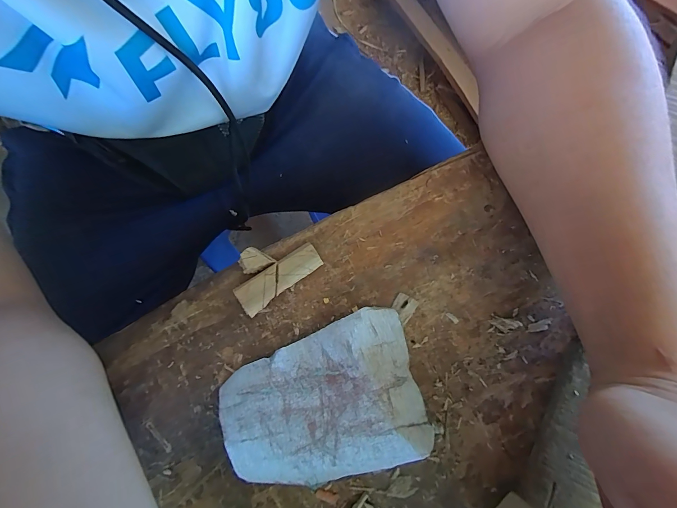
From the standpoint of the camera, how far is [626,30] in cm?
19.3

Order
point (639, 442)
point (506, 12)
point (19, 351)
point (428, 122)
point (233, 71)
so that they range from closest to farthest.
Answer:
point (639, 442)
point (19, 351)
point (506, 12)
point (233, 71)
point (428, 122)

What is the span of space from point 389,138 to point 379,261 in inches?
9.97

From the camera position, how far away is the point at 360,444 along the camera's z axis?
185mm

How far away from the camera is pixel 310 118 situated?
426mm

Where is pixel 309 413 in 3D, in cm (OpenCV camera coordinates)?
(-1.7, 9.3, 19.5)

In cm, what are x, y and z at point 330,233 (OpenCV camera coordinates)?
(-0.6, -1.5, 24.1)

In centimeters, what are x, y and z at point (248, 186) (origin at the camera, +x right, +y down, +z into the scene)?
(-11.4, -8.6, 42.4)

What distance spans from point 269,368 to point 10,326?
148 mm

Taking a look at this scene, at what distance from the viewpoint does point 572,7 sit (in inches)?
7.90

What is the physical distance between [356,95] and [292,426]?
0.389 m

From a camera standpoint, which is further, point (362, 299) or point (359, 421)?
point (362, 299)

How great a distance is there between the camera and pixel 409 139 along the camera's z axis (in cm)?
43.3

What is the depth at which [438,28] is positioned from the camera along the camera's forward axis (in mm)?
1128

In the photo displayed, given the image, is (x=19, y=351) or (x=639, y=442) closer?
(x=639, y=442)

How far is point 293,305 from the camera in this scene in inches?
8.96

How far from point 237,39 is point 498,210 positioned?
21.8 cm

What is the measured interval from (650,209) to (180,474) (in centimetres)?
29.5

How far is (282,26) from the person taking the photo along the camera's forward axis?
245mm

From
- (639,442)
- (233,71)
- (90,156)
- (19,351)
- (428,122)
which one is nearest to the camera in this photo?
(639,442)

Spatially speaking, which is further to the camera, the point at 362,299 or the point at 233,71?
the point at 233,71

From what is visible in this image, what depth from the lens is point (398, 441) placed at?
0.184 m

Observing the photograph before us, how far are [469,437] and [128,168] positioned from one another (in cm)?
44.5
